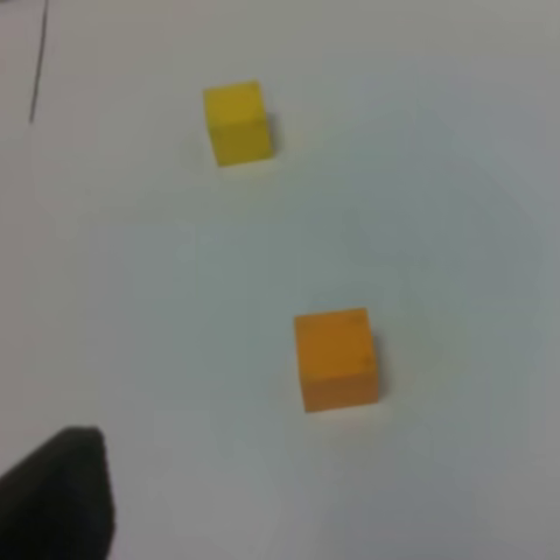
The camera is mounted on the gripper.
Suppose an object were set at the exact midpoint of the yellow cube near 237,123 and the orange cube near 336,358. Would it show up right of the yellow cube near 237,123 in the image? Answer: yes
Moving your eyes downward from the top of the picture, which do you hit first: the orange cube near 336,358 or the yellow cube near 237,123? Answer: the yellow cube
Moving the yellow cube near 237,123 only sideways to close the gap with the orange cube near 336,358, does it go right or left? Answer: right
